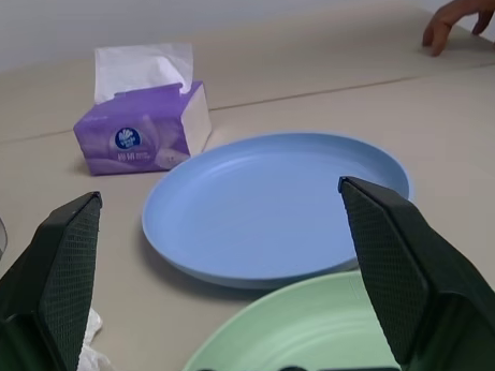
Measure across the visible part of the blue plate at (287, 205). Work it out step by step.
True size: about 18.5 cm
Endpoints: (150, 244), (406, 173)
Apparent size = sqrt((406 - 150)^2 + (244 - 173)^2) = 266 px
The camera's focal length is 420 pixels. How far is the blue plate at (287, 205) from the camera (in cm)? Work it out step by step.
Distance from the camera = focal length * true size / apparent size = 420 * 18.5 / 266 = 29.2 cm
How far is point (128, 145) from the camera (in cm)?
42.1
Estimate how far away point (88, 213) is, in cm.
11.5
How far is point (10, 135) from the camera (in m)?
0.659
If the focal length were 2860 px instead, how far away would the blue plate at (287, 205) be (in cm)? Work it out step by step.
Distance from the camera = focal length * true size / apparent size = 2860 * 18.5 / 266 = 198.9 cm
